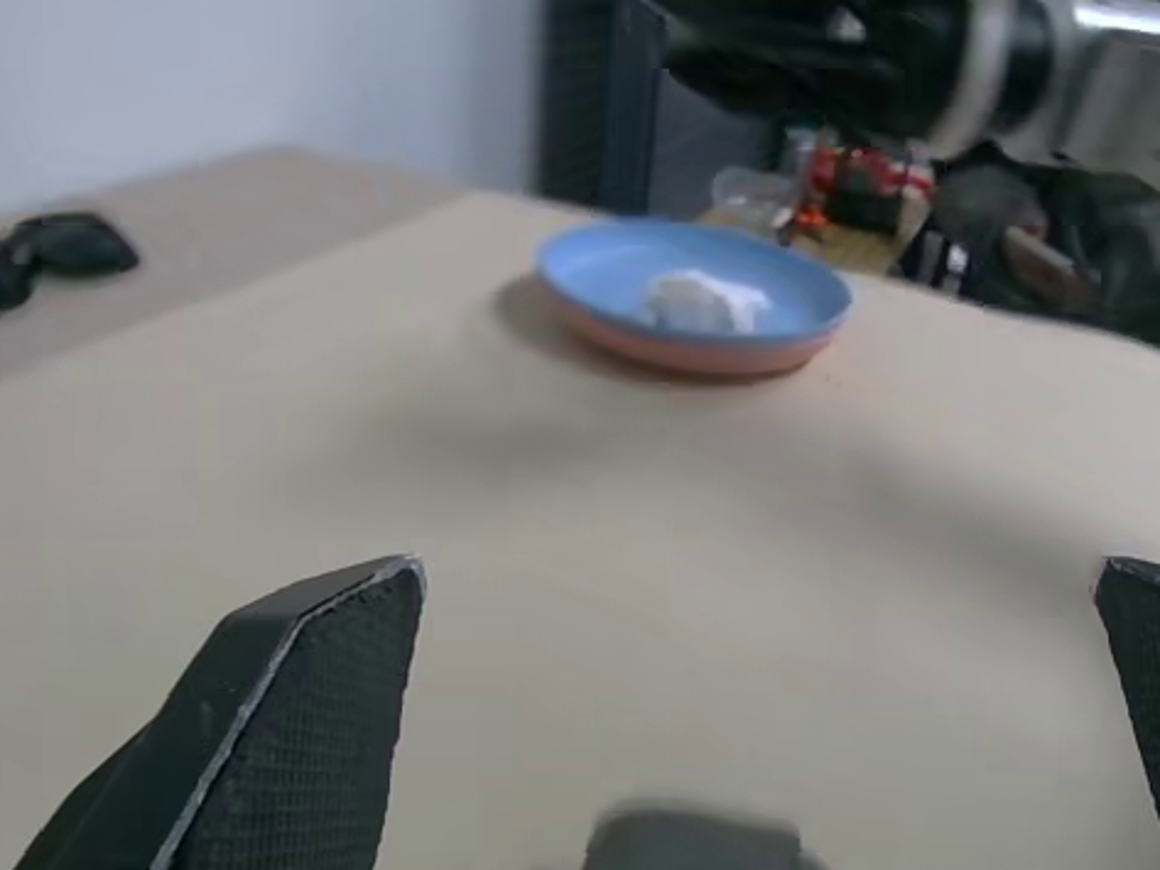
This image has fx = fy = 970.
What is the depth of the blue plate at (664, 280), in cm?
59.7
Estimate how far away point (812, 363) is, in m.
0.564
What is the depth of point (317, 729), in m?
0.075
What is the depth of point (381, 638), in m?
0.091
